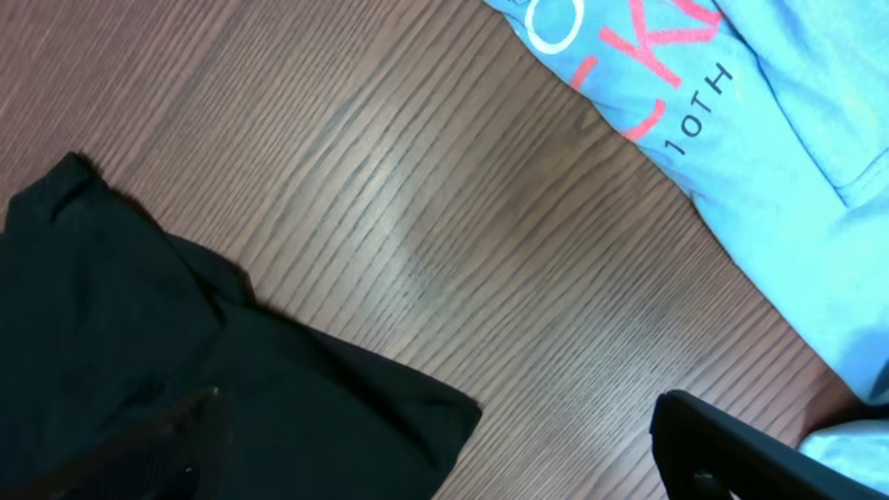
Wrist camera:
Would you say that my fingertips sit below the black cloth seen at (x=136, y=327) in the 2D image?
Yep.

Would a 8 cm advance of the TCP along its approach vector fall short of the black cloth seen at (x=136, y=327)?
yep

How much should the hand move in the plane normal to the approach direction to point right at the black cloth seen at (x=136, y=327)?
It's 20.2 cm left and 9.9 cm down.

